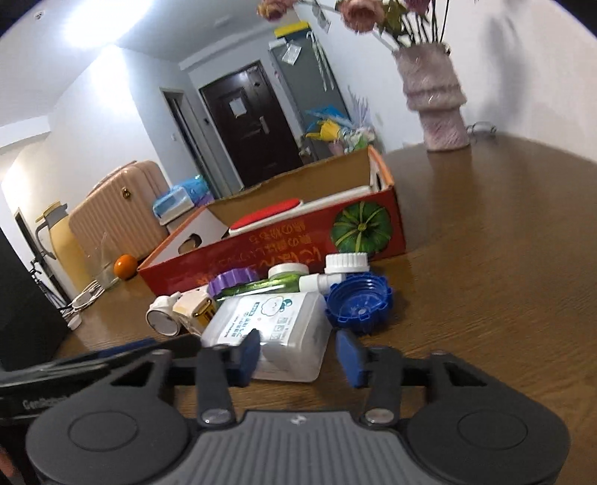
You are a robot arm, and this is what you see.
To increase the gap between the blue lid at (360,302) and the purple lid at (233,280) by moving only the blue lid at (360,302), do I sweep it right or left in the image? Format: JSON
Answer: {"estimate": "right"}
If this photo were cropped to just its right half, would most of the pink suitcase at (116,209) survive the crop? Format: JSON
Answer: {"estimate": "no"}
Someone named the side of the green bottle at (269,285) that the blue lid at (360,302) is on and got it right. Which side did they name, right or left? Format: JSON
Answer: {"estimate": "right"}
